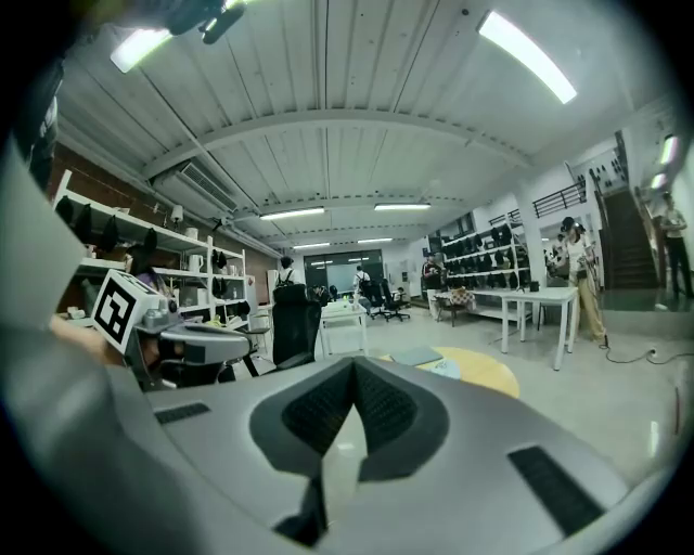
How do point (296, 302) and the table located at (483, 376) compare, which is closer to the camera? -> The nearer one is the table located at (483, 376).
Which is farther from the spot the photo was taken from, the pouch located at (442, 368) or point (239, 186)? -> Point (239, 186).
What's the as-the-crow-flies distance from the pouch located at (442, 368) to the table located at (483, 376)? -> My estimate is 17 cm.
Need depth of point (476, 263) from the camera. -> Looks like 307 cm.
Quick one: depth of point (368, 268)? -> Its depth is about 511 cm.
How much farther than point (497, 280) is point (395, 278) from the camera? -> Point (395, 278) is 248 cm farther back.
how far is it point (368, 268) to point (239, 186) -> Straight line: 395 cm.
